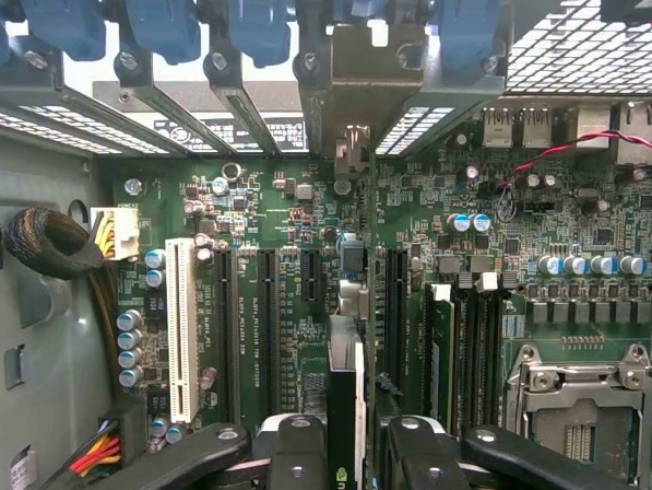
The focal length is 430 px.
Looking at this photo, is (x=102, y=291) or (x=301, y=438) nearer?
(x=301, y=438)

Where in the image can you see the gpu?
(345,413)

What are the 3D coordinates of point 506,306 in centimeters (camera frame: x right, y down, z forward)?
(8.9, 3.1, 21.1)

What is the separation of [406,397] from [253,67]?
172 mm

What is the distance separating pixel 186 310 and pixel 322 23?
0.482ft

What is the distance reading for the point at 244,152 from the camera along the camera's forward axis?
0.661ft

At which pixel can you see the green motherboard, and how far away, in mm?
(295,206), 208 mm

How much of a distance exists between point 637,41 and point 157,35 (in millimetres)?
125

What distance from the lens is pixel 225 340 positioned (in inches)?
8.23

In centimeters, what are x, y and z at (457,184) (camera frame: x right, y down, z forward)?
(6.3, -2.9, 20.7)

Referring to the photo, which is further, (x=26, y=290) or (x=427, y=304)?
(x=427, y=304)

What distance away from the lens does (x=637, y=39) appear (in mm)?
118

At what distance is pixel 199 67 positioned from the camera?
3.87 inches

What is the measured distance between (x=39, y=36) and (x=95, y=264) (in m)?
0.10

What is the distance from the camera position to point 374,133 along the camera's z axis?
14.3cm

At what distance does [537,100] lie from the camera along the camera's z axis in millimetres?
175

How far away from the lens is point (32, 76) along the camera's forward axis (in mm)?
97

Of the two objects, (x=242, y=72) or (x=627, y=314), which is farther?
(x=627, y=314)

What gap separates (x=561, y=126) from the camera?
0.19 metres
